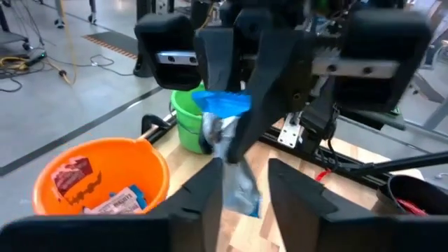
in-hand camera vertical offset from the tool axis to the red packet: down 12.7 centimeters
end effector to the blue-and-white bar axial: 21.7 centimeters
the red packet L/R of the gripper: left
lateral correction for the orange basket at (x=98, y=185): left 23.6 centimeters
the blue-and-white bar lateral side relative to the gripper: left
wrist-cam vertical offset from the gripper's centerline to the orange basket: down 17.5 centimeters
